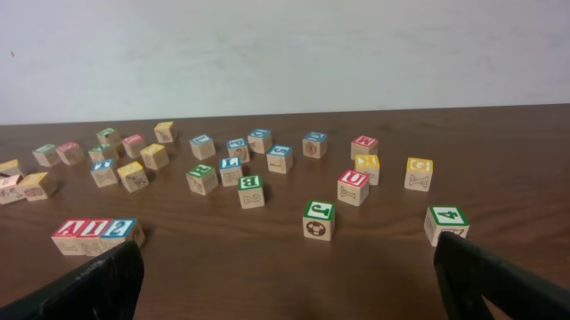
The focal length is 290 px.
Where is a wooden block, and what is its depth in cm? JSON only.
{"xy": [319, 212], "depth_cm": 31.3}
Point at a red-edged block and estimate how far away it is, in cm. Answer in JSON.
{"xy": [66, 232], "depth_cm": 32.1}
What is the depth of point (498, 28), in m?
0.498
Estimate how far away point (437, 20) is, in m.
0.504
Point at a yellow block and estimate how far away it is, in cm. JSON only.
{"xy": [419, 164], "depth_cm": 36.9}
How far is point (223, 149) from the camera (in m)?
0.515
